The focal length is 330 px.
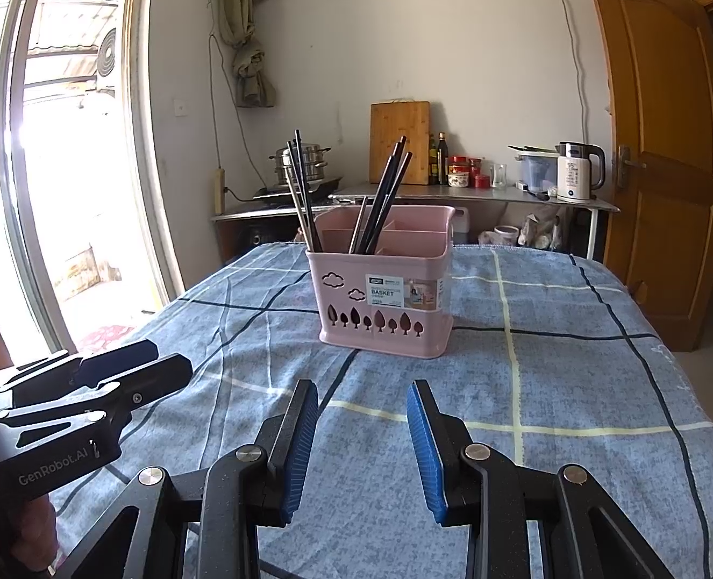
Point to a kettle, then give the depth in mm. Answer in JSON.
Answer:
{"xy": [577, 171], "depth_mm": 979}

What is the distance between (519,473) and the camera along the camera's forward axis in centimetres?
6.8

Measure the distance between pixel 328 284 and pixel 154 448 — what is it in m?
0.240

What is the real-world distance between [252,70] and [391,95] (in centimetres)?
79.5

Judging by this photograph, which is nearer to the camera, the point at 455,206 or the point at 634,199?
the point at 634,199

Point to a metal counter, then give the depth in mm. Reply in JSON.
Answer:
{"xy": [468, 195], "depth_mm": 1202}

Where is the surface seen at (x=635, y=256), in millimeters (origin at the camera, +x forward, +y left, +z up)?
(1079, -1236, 167)

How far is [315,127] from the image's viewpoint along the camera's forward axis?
1.673 meters

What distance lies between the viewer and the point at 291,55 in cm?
151.8

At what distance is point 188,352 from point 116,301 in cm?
286.4

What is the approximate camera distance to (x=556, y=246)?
4.506 feet

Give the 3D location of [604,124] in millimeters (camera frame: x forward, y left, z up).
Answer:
(1168, -1243, 858)

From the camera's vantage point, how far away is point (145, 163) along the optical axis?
1.173 metres

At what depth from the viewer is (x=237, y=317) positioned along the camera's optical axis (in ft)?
1.465

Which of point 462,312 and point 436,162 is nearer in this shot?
point 462,312

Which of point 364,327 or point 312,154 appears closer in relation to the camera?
point 364,327

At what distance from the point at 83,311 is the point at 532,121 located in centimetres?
374.4

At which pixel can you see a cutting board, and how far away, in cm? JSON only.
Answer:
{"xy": [415, 126], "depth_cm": 146.9}

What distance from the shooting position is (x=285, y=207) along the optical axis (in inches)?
55.00

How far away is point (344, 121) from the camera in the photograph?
1619mm

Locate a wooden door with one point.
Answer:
(669, 162)
